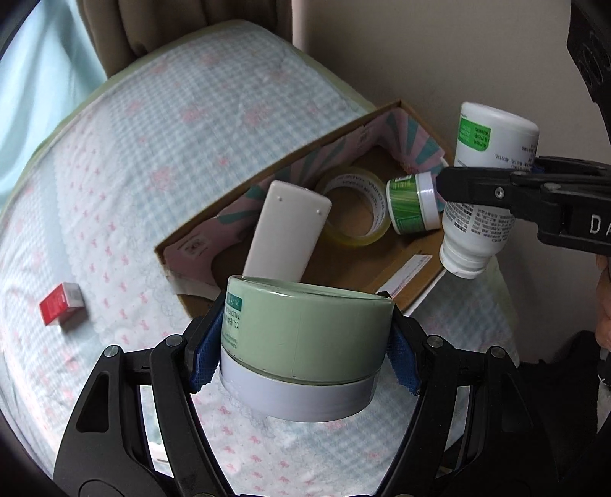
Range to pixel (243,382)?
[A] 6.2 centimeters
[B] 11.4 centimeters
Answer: [A]
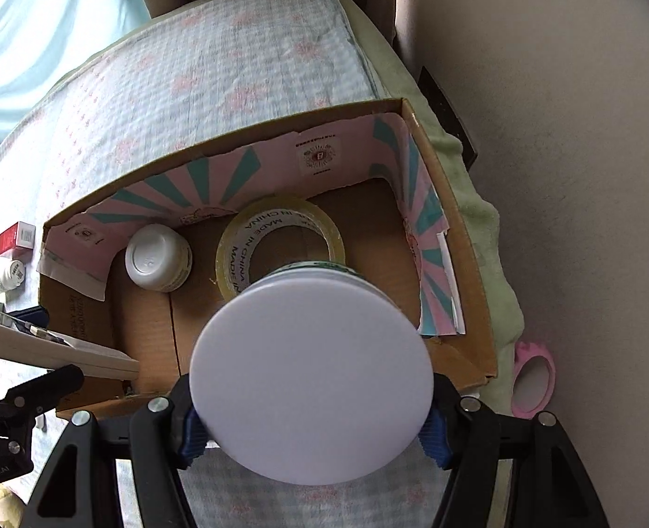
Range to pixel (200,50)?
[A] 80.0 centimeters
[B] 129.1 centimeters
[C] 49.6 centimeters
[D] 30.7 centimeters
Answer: [D]
